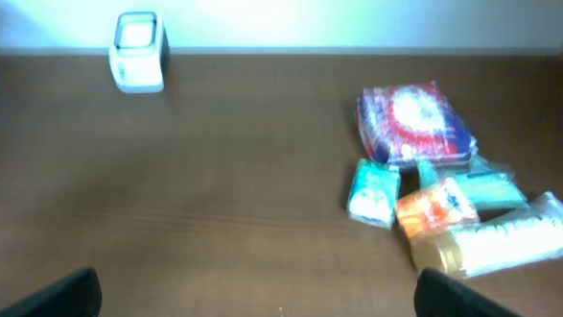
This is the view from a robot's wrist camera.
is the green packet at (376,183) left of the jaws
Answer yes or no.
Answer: No.
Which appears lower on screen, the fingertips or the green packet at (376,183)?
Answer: The fingertips.
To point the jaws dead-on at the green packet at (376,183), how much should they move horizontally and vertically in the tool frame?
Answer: Right by 15.5 centimeters, then down by 10.7 centimeters.
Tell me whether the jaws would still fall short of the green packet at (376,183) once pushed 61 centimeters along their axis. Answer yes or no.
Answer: No.
